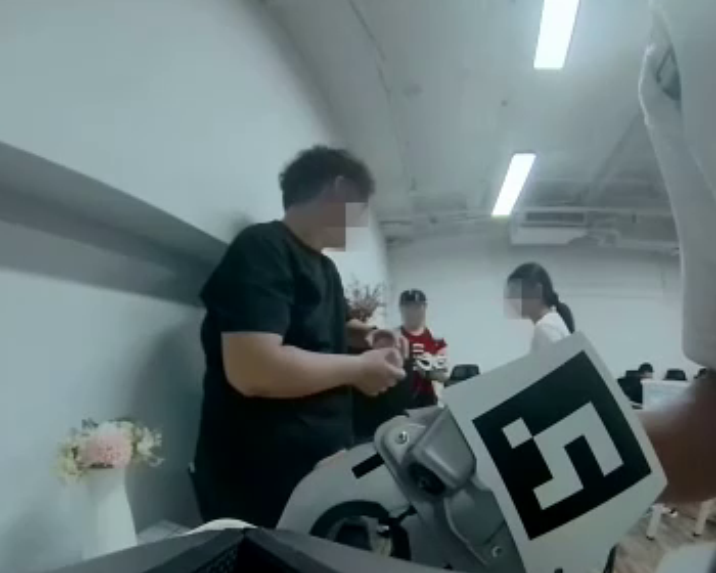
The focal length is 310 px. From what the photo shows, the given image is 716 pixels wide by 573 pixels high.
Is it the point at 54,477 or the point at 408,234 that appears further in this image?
the point at 408,234

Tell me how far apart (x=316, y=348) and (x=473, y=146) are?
9.688ft

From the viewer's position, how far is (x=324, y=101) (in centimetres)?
221.1

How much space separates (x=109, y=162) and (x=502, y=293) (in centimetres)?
419.2

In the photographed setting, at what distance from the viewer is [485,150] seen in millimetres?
3053

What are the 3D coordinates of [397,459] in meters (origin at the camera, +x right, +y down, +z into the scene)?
(0.022, 0.075, 0.129)

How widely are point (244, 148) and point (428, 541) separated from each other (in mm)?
1118

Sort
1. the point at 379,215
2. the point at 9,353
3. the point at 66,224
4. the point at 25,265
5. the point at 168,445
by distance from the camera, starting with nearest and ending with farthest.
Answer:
1. the point at 9,353
2. the point at 25,265
3. the point at 66,224
4. the point at 168,445
5. the point at 379,215

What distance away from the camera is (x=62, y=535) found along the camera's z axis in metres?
0.288

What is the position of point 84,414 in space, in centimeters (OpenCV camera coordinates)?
(-54.2, 23.8, 42.4)

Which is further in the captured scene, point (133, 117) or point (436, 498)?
point (133, 117)

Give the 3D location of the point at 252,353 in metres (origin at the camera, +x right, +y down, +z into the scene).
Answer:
(-0.193, 0.121, 0.548)

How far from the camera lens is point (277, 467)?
0.575m

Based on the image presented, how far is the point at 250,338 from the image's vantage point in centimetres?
55.4

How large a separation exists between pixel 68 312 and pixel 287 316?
45.7 cm

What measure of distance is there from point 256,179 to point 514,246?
3.880 metres

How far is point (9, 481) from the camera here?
234 millimetres

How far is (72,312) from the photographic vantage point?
446mm

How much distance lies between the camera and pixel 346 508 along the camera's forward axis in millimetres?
128

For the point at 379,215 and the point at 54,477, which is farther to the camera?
the point at 379,215

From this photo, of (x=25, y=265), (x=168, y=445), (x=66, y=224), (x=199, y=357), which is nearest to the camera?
(x=25, y=265)

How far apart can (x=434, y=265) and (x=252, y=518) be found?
4.012 metres

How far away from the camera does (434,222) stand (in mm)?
4087
